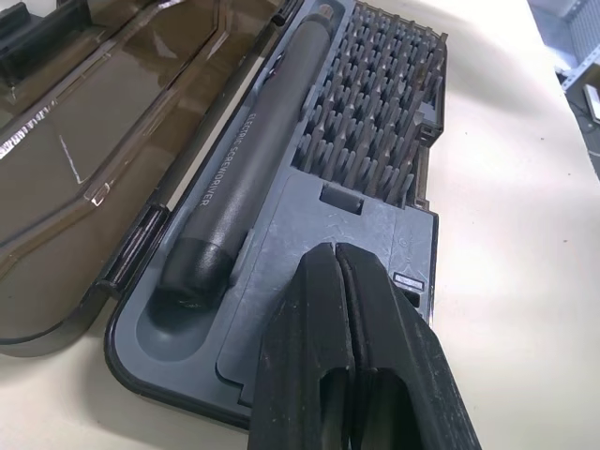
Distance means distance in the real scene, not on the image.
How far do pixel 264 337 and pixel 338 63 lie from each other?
0.12 meters

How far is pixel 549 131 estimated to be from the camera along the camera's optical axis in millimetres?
205

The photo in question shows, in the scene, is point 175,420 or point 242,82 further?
point 242,82

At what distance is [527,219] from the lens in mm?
160

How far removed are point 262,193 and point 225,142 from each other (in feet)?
0.09

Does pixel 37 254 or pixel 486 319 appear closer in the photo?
pixel 37 254

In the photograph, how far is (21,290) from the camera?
9.0cm

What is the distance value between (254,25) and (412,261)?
138 mm

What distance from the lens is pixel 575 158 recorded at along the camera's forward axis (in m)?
0.20

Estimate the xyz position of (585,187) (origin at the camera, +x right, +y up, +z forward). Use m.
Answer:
(0.144, 0.021, 0.185)

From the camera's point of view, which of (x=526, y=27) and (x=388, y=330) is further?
(x=526, y=27)

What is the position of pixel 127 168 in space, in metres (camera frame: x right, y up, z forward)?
(-0.053, 0.018, 0.114)

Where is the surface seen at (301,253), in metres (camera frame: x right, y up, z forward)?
(0.001, -0.007, 0.106)

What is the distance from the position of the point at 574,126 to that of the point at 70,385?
26.8 cm

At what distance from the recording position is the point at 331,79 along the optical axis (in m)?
0.15

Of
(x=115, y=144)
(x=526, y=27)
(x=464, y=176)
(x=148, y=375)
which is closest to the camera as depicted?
(x=148, y=375)

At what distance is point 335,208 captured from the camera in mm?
118

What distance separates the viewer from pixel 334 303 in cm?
6.8

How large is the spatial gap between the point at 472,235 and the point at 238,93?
0.352ft

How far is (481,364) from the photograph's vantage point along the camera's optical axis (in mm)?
117

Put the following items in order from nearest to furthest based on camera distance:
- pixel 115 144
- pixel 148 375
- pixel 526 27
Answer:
pixel 148 375 → pixel 115 144 → pixel 526 27

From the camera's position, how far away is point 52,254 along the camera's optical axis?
0.311 ft
